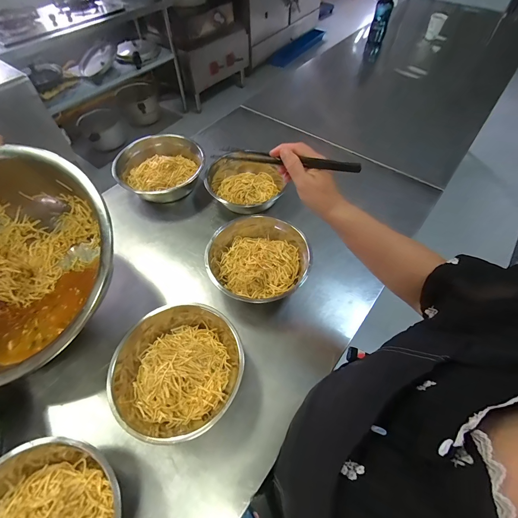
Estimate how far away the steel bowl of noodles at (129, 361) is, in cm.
53.2
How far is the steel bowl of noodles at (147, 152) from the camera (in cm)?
81.6
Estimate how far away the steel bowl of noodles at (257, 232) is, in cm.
65.3
